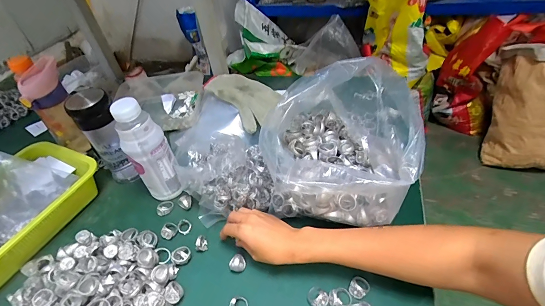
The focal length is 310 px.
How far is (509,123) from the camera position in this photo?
53.88 inches

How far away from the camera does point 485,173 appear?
147.4 cm

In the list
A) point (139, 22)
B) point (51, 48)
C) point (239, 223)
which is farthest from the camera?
point (139, 22)

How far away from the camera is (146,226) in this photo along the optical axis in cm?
53.5

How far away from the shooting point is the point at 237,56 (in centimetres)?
182.2

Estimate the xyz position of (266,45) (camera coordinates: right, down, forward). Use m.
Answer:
(-0.033, -0.569, 1.630)

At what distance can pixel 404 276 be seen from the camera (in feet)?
1.215

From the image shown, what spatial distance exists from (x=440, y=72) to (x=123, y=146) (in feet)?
5.501

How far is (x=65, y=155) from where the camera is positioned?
60.0 centimetres

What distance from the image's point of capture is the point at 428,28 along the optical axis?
1.623 meters

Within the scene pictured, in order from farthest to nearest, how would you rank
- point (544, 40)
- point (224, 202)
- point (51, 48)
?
point (51, 48) → point (544, 40) → point (224, 202)

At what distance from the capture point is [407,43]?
1.441 m

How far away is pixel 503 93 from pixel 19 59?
181.2cm

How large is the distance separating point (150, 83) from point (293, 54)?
1038mm

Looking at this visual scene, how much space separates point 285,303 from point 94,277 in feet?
0.849

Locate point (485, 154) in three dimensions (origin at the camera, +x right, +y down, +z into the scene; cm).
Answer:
(103.8, 0.8, 150.8)

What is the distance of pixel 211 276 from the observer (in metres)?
0.448

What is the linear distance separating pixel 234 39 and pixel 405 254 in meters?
1.993

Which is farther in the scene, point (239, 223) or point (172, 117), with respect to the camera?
point (172, 117)

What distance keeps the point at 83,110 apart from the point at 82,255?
0.228 metres

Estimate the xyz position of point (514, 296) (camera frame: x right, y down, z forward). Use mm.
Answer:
(238, 142, 305)

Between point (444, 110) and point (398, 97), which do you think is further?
point (444, 110)

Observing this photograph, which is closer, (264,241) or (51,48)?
(264,241)
